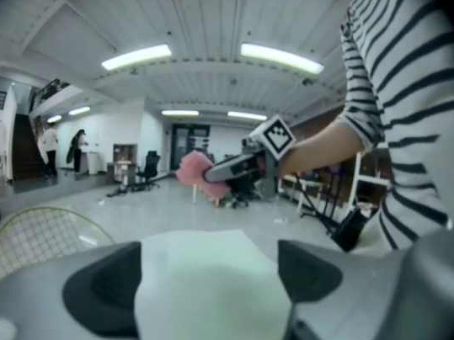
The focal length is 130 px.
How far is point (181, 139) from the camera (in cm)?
455.5
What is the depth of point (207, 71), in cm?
192.3
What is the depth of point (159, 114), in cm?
409.8
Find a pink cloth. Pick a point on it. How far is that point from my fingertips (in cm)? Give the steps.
Where the fingertips would meet: pixel (221, 239), depth ≈ 11.0 cm
Pink cloth: pixel (195, 163), depth ≈ 24.6 cm
Ahead = object depth - fingertip depth = 24.6 - 11.0 = 13.6 cm
Right of the fingertips ≈ -4.1 cm
Down from the fingertips ≈ -8.9 cm
Total distance = sqrt(ahead^2 + right^2 + down^2) = sqrt(13.6^2 + (-4.1)^2 + (-8.9)^2) = 16.8 cm
